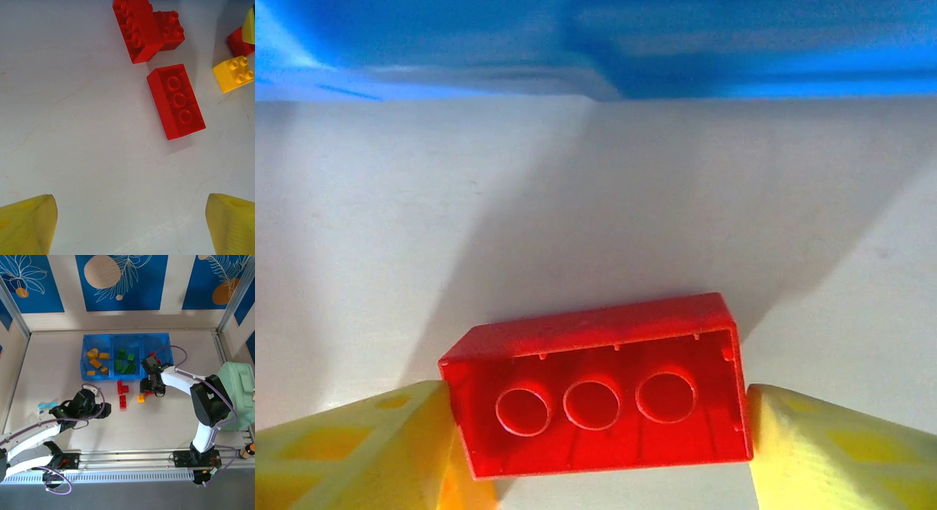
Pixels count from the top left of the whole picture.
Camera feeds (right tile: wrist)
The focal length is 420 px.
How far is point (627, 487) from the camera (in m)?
0.122
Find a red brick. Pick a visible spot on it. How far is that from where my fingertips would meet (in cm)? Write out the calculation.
Where the fingertips would meet: pixel (599, 403), depth: about 9.4 cm
Red brick: pixel (596, 387), depth: about 9.1 cm
Forward = object depth - fingertip depth = 9.1 - 9.4 = -0.3 cm
Right of the fingertips: about -0.1 cm
Down from the fingertips: about -0.4 cm
Straight-line distance = sqrt(forward^2 + right^2 + down^2) = sqrt((-0.3)^2 + (-0.1)^2 + (-0.4)^2) = 0.5 cm
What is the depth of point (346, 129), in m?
0.105
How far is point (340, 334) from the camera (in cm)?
11.9
